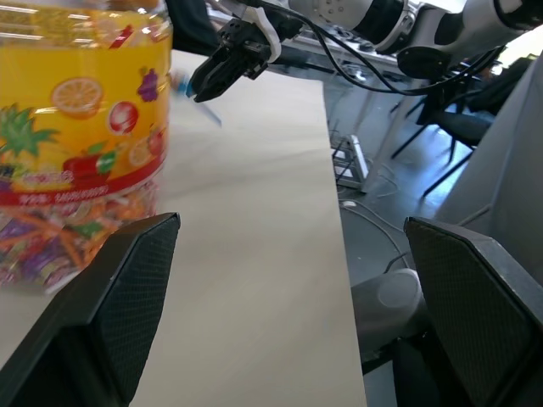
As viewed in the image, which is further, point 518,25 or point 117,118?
point 518,25

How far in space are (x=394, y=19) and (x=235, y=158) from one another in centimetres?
24.0

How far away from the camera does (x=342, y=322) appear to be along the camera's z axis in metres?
0.23

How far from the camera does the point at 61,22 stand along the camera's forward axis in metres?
0.13

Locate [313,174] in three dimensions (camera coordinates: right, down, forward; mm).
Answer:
(51, -37, 404)

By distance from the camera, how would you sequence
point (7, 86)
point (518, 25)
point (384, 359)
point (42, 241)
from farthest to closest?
1. point (384, 359)
2. point (518, 25)
3. point (42, 241)
4. point (7, 86)

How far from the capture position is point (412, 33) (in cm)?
38.2

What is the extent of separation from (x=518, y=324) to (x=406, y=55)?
40.1 cm

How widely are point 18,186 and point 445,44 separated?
0.42m

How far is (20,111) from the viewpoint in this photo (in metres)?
0.14

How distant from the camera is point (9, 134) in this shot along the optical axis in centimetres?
14.1

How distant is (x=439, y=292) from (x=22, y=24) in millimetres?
166

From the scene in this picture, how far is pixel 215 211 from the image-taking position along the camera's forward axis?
308 millimetres

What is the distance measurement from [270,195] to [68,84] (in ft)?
0.76

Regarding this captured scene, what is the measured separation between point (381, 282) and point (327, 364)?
30.7 cm

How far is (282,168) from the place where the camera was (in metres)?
0.40

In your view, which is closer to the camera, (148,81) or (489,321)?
(489,321)

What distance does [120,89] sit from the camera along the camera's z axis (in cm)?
15.1

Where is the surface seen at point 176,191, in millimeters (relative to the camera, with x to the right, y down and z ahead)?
(-92, -13, 320)

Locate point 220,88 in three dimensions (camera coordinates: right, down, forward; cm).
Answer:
(-5.8, -13.3, 37.9)

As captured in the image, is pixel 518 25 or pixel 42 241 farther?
pixel 518 25

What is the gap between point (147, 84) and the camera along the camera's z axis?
0.16 meters

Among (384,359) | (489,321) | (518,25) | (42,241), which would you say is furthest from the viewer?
(384,359)
